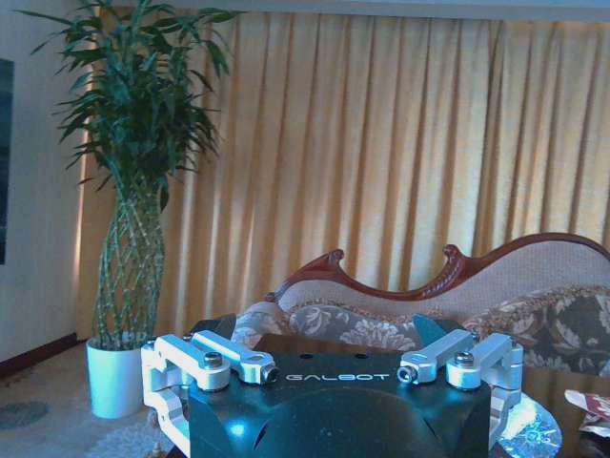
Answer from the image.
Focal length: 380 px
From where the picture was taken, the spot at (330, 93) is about 240.1 centimeters away.
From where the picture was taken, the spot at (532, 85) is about 229.4 centimeters away.
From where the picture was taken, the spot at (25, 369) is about 220.3 centimeters away.
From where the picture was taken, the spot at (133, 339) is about 191.3 centimeters away.
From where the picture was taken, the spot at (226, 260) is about 250.5 centimeters away.
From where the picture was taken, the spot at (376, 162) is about 237.8 centimeters away.
